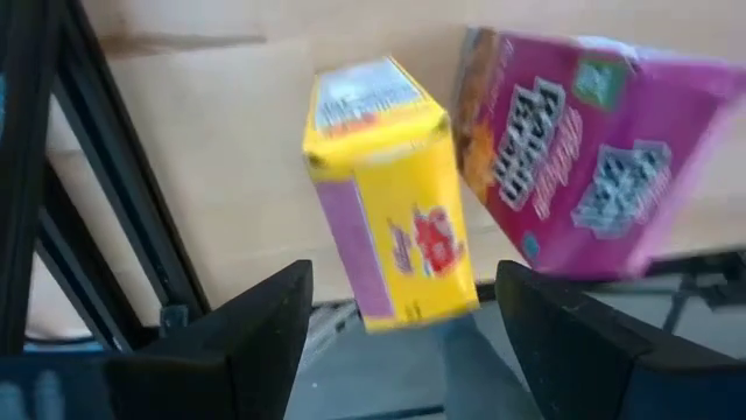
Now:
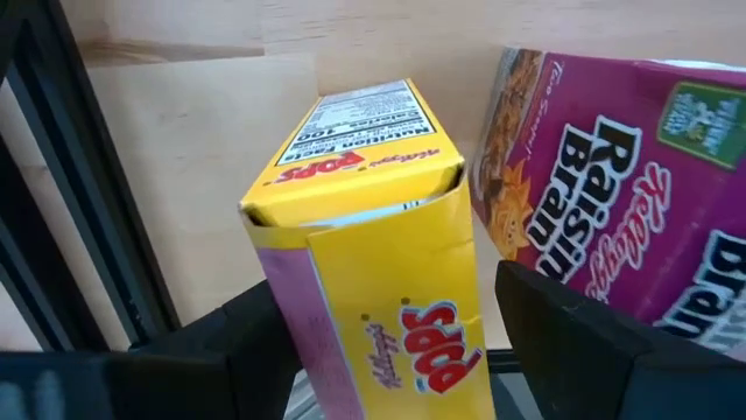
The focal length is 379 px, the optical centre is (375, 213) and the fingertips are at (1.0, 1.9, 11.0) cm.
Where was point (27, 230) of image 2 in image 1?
[61, 209]
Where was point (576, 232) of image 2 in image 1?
[526, 165]
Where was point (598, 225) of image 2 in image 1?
[540, 158]
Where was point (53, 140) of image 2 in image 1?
[85, 124]
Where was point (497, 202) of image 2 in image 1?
[468, 152]
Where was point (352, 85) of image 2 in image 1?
[342, 63]
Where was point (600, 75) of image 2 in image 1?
[537, 51]
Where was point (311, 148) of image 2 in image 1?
[334, 113]
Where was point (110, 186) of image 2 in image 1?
[135, 164]
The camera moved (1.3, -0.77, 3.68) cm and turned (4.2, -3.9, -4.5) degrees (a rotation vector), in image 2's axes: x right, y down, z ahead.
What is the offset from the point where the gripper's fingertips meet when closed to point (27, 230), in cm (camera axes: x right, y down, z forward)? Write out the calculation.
Same point in image 1: (61, 209)
Lens distortion: small
Without the rotation = (61, 209) rotated by (-4.2, 3.9, 4.5) degrees = (102, 214)
Disparity in x = 102 - 27 = 75 px
Pixels from centre = 102 - 375 = -273 px
Depth = (focal length * move right - pixels from centre * move ahead) / disparity = (379 * 1.3 - (-273) * 3.68) / 75 = (492.7 - (-1004.64)) / 75 = 1497.34 / 75 = 20.0 cm
Right of the camera ~ -18.6 cm
Down from the camera ~ 0.9 cm
From the fingertips = (right, down, depth) - fingertips = (-18.6, 0.9, 20.0) - (1.0, 1.9, 11.0) = (-19.6, -1.0, 9.0) cm
If I closed now, would that point be between the fingertips? no
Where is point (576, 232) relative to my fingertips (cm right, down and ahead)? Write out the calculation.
Same point in image 1: (526, 165)
Lens distortion: small
Without the rotation = (526, 165) rotated by (-4.2, 3.9, 4.5) degrees = (558, 205)
Disparity in y = 205 - 232 = -27 px
Pixels from centre = 205 - 213 = -8 px
Depth = (focal length * move down - pixels from centre * move ahead) / disparity = (379 * (-0.77) - (-8) * 3.68) / (-27) = (-291.83 - (-29.44)) / (-27) = -262.39 / (-27) = 9.7 cm
Right of the camera = (x - centre x) * depth / focal length = (576 - 375) * 9.7 / 379 = 5.1 cm
Down from the camera = (y - centre y) * depth / focal length = (232 - 213) * 9.7 / 379 = 0.5 cm
From the fingertips = (right, down, depth) - fingertips = (5.1, 0.5, 9.7) - (1.0, 1.9, 11.0) = (4.1, -1.4, -1.3) cm
If I closed now, would that point be between the fingertips? maybe
